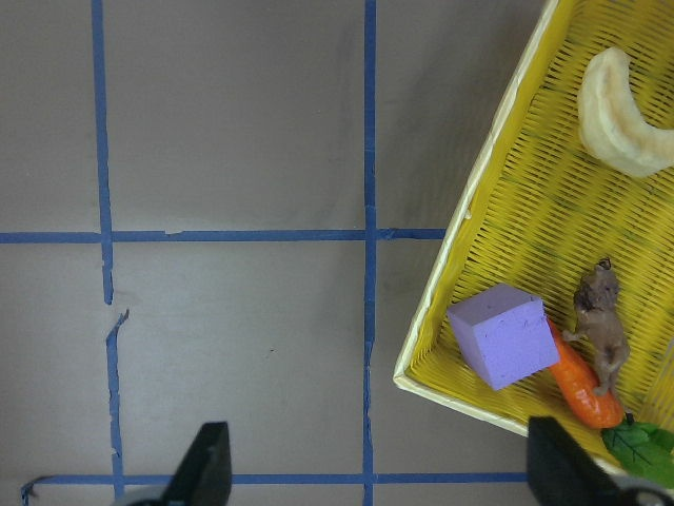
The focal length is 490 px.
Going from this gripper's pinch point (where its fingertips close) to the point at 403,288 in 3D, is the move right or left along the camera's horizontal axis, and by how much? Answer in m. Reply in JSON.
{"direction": "right", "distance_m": 0.049}

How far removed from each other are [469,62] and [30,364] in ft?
1.635

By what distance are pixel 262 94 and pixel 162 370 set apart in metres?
0.276

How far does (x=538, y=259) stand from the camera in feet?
1.467

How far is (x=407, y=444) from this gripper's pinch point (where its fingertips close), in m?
0.343

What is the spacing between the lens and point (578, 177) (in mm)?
440

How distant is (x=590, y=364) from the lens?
0.441m

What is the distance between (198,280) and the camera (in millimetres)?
458

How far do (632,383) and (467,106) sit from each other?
0.979ft

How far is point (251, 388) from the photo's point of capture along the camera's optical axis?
0.469 metres

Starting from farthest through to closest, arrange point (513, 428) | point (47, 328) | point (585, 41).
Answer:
point (47, 328) → point (585, 41) → point (513, 428)

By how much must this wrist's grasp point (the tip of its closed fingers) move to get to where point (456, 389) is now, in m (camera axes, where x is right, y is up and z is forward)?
(0.082, -0.050, 0.230)

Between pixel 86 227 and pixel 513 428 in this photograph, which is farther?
pixel 86 227

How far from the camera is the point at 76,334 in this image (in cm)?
46.5

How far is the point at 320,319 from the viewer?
18.18 inches

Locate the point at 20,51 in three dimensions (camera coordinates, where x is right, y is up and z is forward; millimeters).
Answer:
(-286, 183, 436)

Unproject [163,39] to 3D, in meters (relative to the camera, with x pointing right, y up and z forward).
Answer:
(-0.156, 0.192, 0.435)

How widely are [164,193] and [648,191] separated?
0.440 m

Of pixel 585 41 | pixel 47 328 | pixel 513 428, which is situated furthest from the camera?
pixel 47 328

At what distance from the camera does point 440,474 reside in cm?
47.8

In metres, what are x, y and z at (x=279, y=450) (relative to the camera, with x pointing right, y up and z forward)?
(-0.057, -0.191, 0.476)

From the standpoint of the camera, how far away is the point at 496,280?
0.448m

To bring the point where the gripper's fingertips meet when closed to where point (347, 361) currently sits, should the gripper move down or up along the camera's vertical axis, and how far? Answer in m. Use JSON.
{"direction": "down", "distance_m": 0.044}

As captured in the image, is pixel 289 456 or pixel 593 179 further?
pixel 289 456

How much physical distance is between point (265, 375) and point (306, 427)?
6.5 cm

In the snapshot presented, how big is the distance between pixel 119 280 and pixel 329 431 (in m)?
0.246
